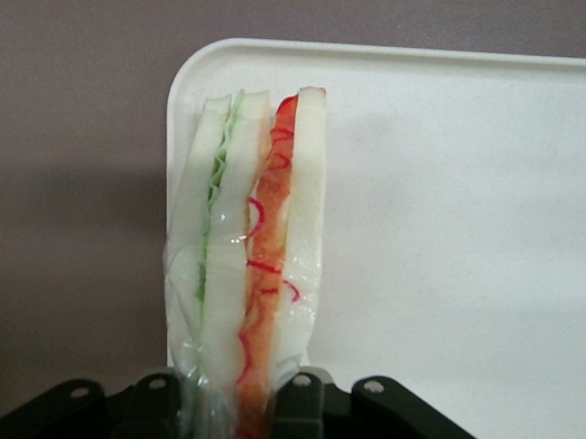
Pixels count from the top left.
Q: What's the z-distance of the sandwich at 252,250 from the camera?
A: 14.9 cm.
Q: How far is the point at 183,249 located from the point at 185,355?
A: 3.6 cm.
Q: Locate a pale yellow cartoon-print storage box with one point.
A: Not in this picture.
